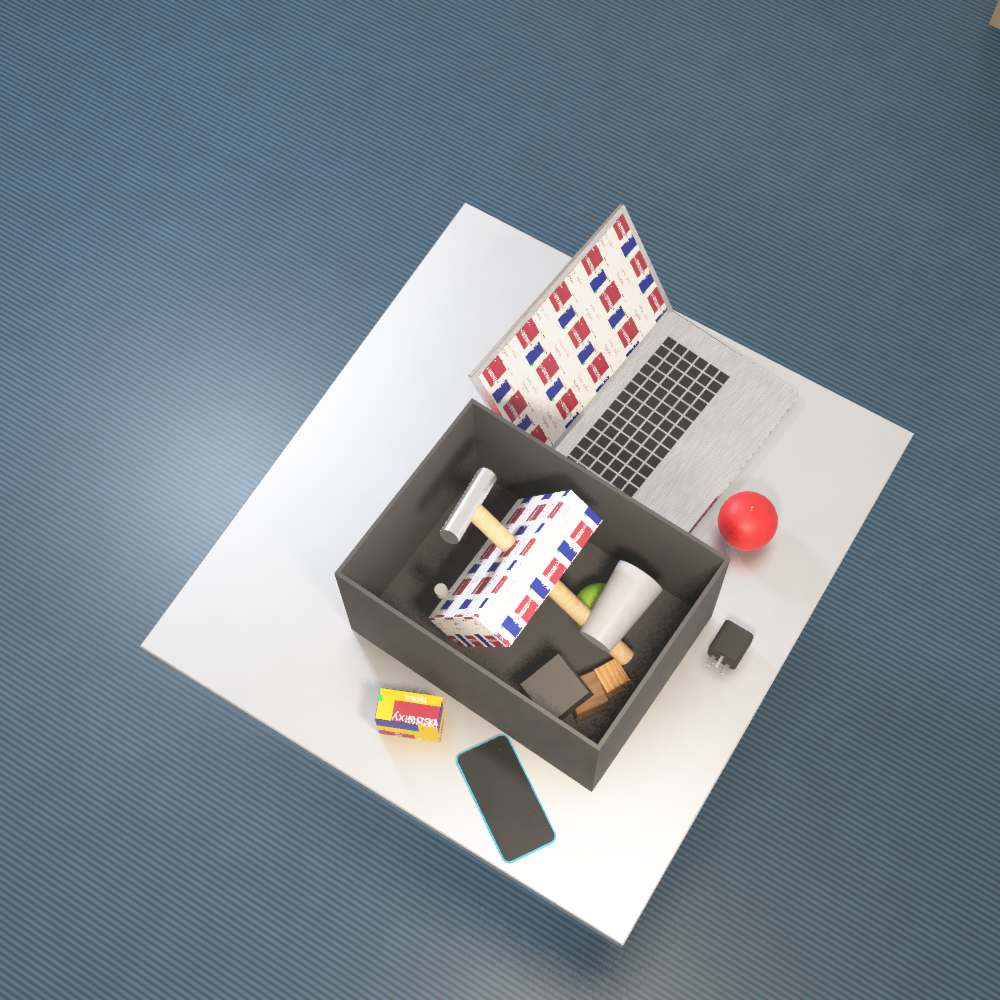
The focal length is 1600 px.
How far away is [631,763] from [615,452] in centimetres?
45.2

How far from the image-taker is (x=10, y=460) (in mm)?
3159

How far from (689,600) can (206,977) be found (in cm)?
117.3

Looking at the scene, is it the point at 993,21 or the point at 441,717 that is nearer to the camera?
the point at 441,717

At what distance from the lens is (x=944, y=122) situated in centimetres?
344.6

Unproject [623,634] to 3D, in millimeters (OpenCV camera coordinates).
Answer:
(162, 176, 2095)

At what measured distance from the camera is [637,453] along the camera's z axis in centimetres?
230.1

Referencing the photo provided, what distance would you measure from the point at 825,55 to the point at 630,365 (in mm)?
1494

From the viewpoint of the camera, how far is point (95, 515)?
3110mm

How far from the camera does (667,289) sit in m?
3.292

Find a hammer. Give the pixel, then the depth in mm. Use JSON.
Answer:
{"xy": [505, 541], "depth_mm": 2053}

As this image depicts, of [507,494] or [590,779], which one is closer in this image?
[590,779]

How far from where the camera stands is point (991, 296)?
3274 millimetres

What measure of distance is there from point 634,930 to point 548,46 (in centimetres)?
191.5

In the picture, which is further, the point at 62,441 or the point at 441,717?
the point at 62,441

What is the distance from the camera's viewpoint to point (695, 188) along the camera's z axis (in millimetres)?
3388

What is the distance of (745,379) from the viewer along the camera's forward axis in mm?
2347

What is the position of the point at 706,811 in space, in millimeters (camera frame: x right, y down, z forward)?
(370, 558, 2865)
